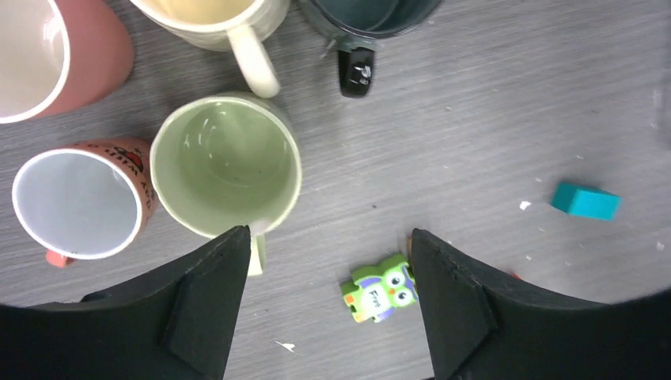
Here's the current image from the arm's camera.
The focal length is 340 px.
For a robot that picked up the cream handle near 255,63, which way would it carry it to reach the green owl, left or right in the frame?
right

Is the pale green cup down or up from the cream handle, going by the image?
down

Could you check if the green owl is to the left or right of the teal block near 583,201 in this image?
left

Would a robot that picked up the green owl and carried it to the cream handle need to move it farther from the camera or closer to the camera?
closer

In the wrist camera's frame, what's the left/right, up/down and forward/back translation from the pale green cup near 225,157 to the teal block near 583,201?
right by 322 millimeters, down by 37 millimeters, forward by 34 millimeters

